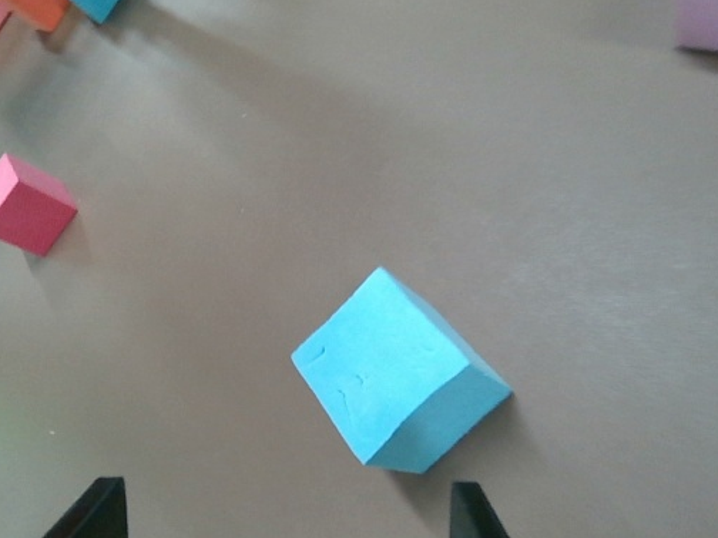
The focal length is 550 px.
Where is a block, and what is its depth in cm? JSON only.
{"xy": [401, 383], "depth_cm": 21.1}
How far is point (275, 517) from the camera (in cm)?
29.2
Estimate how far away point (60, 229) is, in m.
0.507
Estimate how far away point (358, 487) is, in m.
0.273
